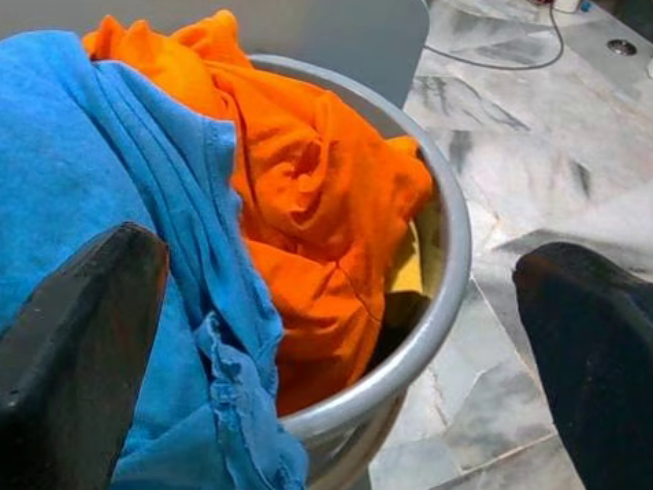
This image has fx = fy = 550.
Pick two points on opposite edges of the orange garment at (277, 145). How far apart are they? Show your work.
Actual size ≈ 22.9 cm
Opposite edges: (209, 18), (377, 333)
Size in the image = √((377 − 209)² + (333 − 18)²) = 357 px
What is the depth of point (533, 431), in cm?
87.1
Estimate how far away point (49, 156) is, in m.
0.251
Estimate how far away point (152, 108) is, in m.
0.284
